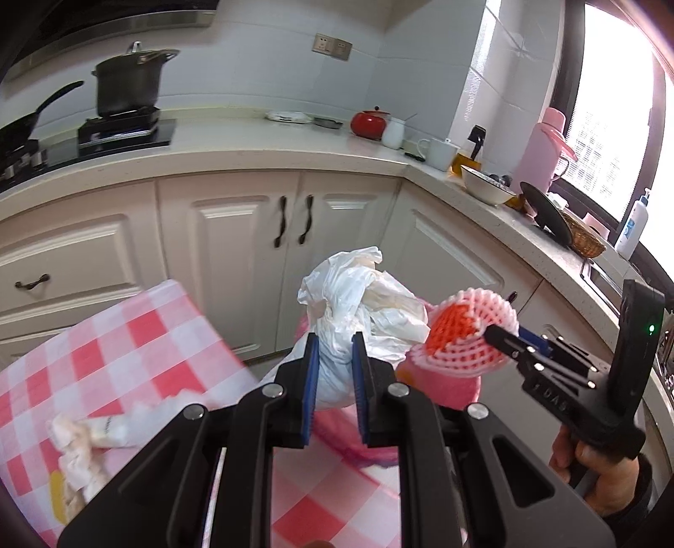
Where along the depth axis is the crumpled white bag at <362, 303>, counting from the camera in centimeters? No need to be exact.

14 cm

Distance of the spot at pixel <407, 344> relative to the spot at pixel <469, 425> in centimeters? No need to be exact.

7 cm

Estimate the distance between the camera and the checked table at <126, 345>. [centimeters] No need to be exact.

27 cm

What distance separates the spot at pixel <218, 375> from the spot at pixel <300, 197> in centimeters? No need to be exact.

41 cm

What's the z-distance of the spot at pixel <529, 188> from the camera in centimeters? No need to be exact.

51 cm

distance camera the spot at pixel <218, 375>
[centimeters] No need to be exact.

29 cm

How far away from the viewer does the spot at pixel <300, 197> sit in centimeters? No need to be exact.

55 cm

